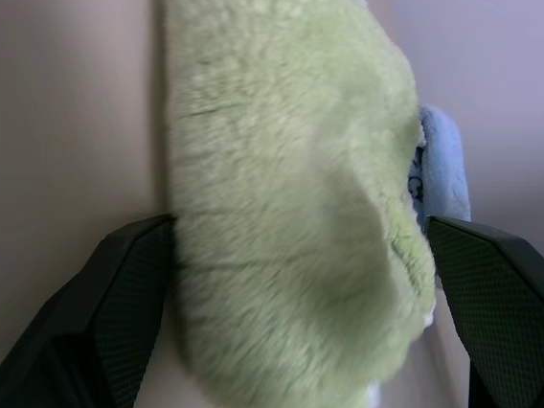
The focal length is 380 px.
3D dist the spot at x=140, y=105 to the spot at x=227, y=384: 6.6 centimetres
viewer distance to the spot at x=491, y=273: 7.5 centimetres
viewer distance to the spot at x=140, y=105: 8.8 centimetres
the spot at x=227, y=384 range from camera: 7.9 centimetres
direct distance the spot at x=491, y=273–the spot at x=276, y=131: 5.3 centimetres
